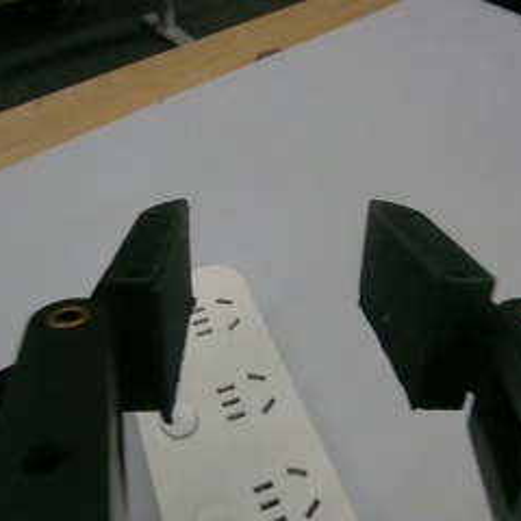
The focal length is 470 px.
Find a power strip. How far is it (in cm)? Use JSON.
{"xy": [239, 465], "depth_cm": 18.2}
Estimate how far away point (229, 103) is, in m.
0.397
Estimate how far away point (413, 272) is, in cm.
8.6
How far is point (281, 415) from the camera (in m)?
0.196
